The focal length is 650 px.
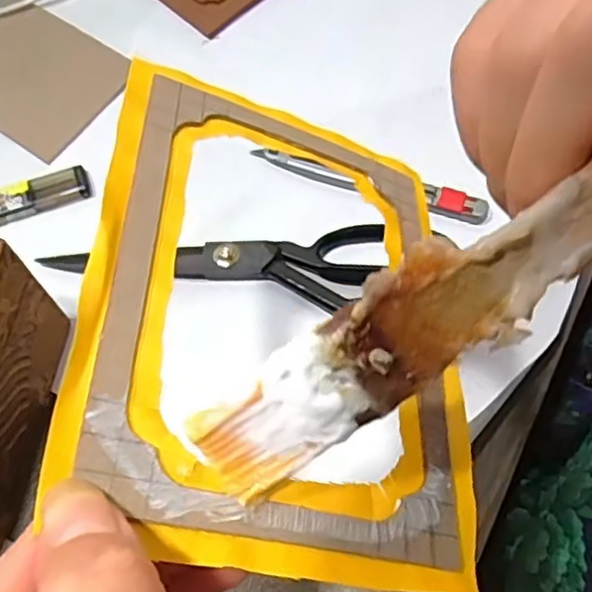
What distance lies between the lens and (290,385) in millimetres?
135

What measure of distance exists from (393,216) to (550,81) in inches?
3.89

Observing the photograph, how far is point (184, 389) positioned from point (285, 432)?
260 mm

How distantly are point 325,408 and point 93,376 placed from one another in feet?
0.173

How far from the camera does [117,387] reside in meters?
0.144

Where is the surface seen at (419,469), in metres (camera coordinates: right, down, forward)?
(0.033, 0.046, 0.170)

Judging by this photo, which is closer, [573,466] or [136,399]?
[136,399]

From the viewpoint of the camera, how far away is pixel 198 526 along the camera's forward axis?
13.8 cm

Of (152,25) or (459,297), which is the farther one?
(152,25)

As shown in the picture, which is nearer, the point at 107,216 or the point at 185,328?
the point at 107,216

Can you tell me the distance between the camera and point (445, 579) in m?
0.158

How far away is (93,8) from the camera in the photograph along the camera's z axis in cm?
48.8

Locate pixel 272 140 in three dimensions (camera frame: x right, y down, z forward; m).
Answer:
(-0.008, -0.050, 0.214)

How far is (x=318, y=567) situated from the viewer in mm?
144

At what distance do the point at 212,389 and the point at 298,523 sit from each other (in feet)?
0.810

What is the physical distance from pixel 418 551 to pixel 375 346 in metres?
0.060

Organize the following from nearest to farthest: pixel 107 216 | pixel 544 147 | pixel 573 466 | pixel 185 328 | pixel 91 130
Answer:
pixel 544 147 < pixel 107 216 < pixel 573 466 < pixel 185 328 < pixel 91 130

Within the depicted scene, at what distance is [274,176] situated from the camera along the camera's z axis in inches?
17.18

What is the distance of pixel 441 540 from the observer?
16.3cm

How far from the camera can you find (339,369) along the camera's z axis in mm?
135

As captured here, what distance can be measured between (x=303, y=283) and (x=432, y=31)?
0.249 metres

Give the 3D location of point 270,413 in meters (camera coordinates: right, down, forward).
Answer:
(-0.006, 0.025, 0.137)

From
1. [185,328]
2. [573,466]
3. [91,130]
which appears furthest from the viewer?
[91,130]
